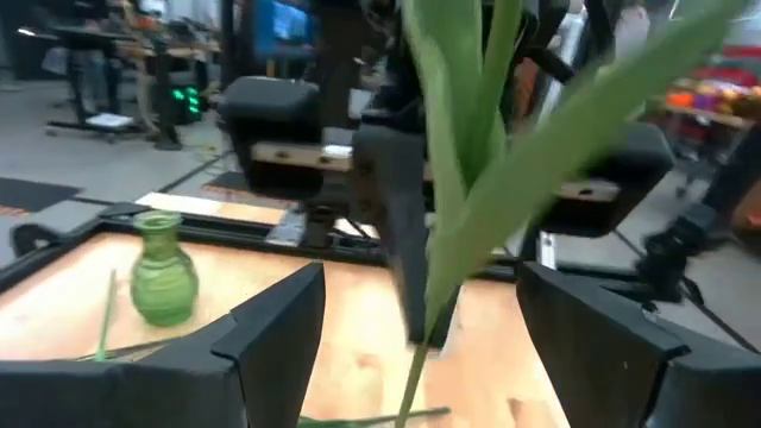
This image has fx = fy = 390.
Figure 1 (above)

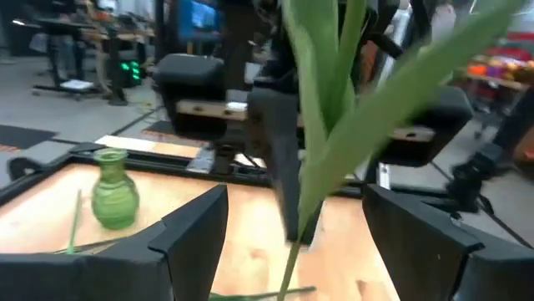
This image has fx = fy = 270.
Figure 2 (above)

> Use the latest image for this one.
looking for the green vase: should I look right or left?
left
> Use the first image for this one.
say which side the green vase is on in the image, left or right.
left
